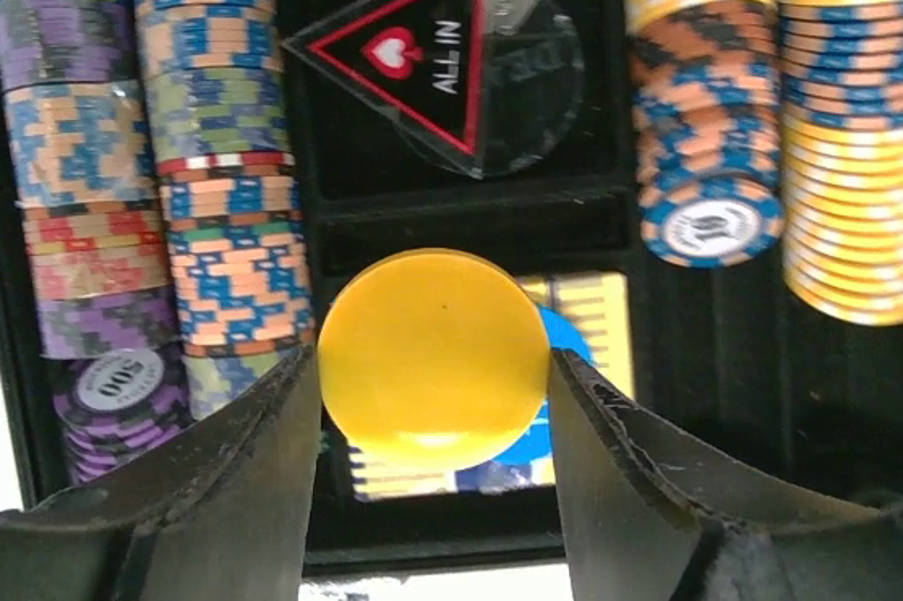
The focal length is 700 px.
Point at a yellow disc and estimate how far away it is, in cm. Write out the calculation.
Pixel: (432, 332)
Endpoints: (433, 250), (433, 467)
Apparent size = 467 - 250 = 217 px
True size ≈ 4.7 cm
Distance from the camera = focal length · true size / apparent size = 700 · 4.7 / 217 = 15.2 cm
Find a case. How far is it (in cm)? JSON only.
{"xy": [842, 405], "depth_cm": 22.1}
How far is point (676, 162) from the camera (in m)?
0.197
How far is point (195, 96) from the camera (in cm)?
19.2
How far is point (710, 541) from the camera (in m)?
0.055
